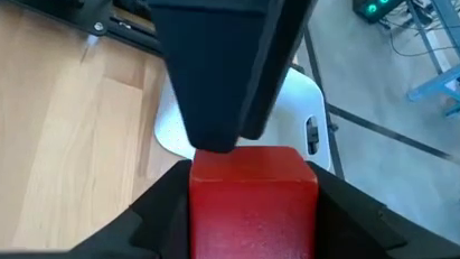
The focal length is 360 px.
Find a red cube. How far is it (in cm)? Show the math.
Position in the image: (252, 219)
Edges: (189, 222), (315, 222)
Apparent size = 315 - 189 = 126 px
Physical size ≈ 3.0 cm
Distance from the camera = focal length * physical size / apparent size = 360 * 3.0 / 126 = 8.6 cm
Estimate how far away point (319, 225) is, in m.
0.08
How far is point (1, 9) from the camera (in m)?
0.37
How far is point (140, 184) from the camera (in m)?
0.37
